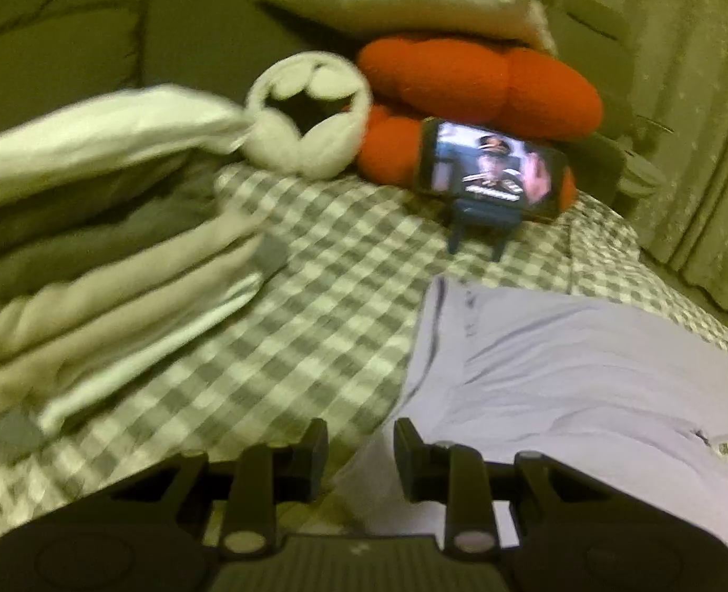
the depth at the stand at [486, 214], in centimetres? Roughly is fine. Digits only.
37

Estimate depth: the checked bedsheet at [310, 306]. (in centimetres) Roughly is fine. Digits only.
31

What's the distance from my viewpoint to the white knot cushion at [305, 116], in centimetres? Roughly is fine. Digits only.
48

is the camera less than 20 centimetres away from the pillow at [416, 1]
no

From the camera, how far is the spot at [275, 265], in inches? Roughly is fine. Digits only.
13

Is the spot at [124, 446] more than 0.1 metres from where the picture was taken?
yes

